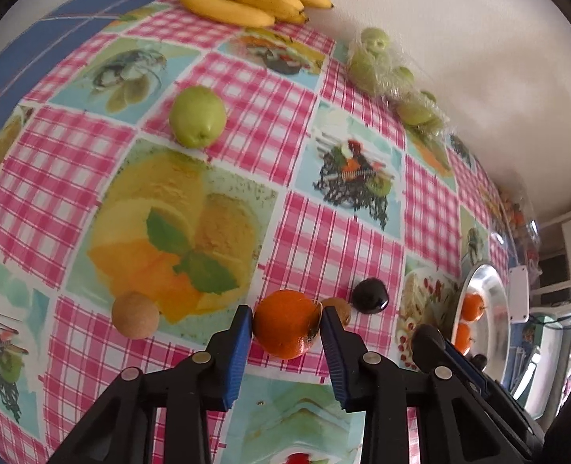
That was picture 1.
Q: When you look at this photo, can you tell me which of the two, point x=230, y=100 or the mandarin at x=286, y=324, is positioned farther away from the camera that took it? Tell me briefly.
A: It's point x=230, y=100.
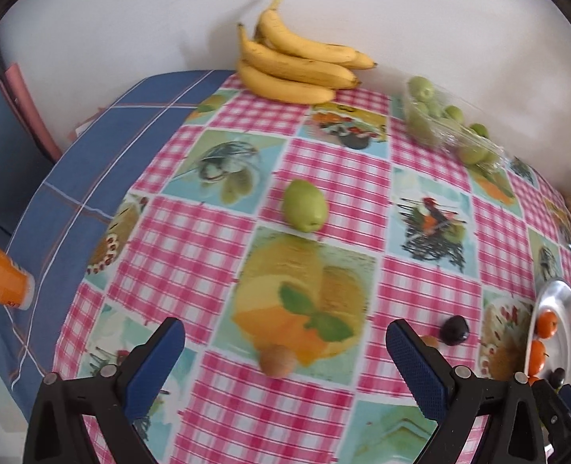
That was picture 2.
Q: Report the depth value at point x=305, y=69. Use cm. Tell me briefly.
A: About 29.2 centimeters.
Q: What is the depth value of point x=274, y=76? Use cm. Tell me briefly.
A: That's 32.3 centimeters.
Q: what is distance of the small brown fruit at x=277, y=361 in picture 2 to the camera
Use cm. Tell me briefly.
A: Somewhere near 15.0 centimeters.
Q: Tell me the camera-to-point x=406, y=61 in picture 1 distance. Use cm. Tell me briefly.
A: 28.9 centimeters or so.
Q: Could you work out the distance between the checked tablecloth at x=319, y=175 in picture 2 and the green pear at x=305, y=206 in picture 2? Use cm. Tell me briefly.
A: About 7.6 centimeters, straight-line.
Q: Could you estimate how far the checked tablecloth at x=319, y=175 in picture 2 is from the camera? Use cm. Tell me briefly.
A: 26.0 centimeters from the camera.
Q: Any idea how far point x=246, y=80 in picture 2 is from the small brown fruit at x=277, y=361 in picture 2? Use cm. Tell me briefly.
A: About 38.0 centimeters, straight-line.
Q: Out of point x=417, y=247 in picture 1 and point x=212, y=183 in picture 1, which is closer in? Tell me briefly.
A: The closer one is point x=212, y=183 in picture 1.
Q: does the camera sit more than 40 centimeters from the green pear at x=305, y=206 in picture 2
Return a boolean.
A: false
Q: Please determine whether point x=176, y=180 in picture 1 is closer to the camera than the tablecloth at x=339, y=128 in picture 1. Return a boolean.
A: true
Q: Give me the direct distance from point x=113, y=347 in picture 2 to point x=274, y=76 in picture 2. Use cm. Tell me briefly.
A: 40.7 centimeters
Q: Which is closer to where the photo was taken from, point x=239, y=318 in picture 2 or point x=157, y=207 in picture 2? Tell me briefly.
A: Point x=239, y=318 in picture 2 sits closer.
